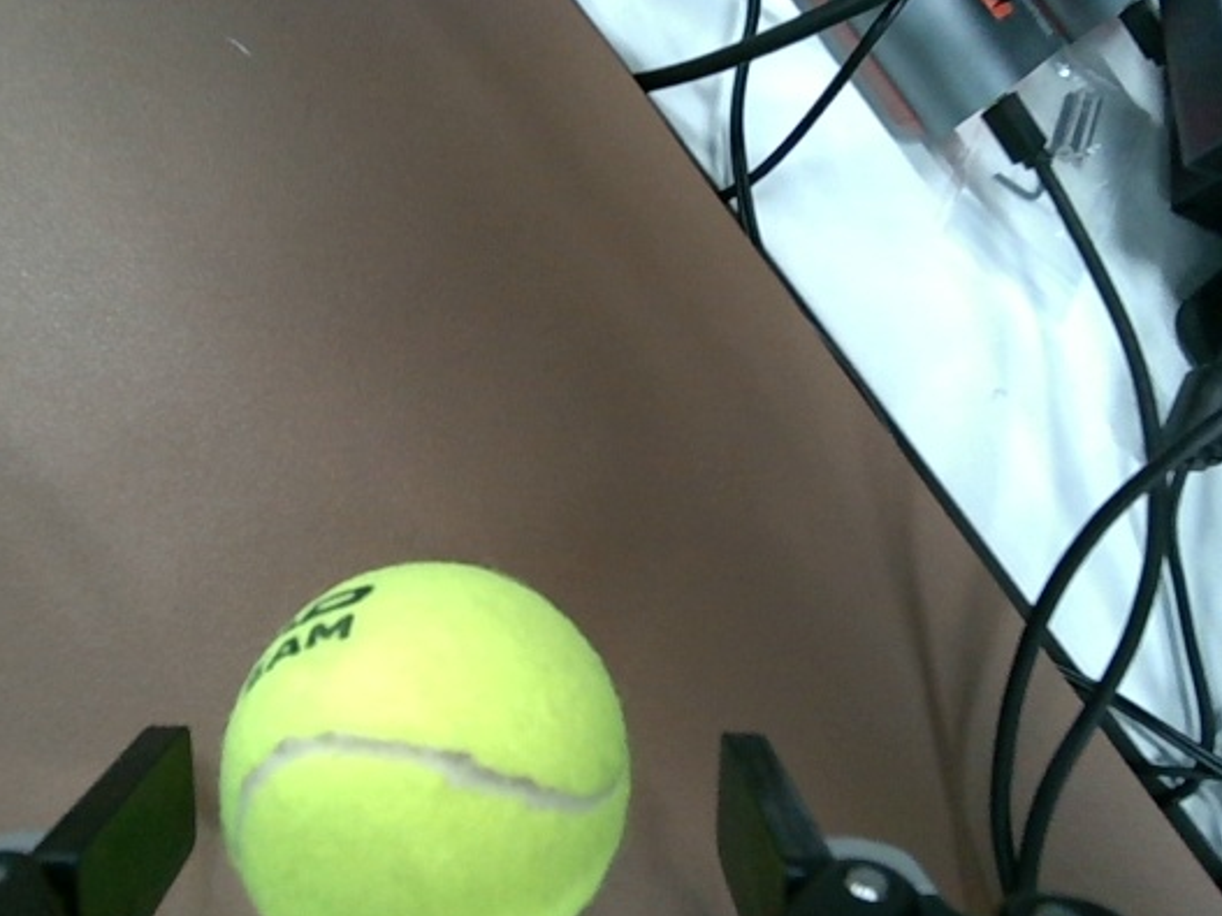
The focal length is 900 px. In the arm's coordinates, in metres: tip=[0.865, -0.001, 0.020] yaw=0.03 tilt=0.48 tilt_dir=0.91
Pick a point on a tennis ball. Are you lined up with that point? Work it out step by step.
Tennis ball: pixel (427, 773)
Where the gripper would land: (463, 754)
Error right in the image ≈ -0.017 m
Error up in the image ≈ 0.004 m
Image right, in the arm's axes = (cos(yaw), sin(yaw)) = (cos(0.03), sin(0.03)) = (1.000, 0.030)
Image up, in the arm's axes = (-sin(yaw), cos(yaw)) = (-0.030, 1.000)
Move = error right × image right + error up × image up = -0.017 × (1.000, 0.030) + 0.004 × (-0.030, 1.000) = (-0.017, 0.003) m
New position = tip + move = (0.865, -0.001) + (-0.017, 0.003) = (0.848, 0.002) m
Distance to move = √((-0.017)² + 0.003²) = 0.017 m
Lined up (within 0.02 m)? 0.017 < 0.02, so yes
